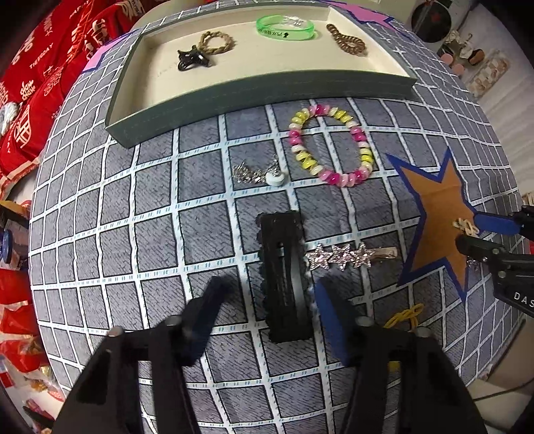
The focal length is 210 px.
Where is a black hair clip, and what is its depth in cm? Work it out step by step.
Pixel: (284, 283)
Endpoints: (263, 279), (303, 275)
Apparent span = √((303 − 263)² + (279 − 275)²) = 40 px
Physical span ≈ 2.5 cm
Distance = focal length × physical span ÷ apparent span = 210 × 2.5 ÷ 40 = 13.1 cm
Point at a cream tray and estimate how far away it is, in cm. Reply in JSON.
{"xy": [156, 98], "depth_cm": 14.9}
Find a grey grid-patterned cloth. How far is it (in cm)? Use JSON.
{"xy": [132, 231], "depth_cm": 12.8}
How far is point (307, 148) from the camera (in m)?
0.141
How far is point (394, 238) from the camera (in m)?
0.131
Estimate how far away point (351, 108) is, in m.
0.151
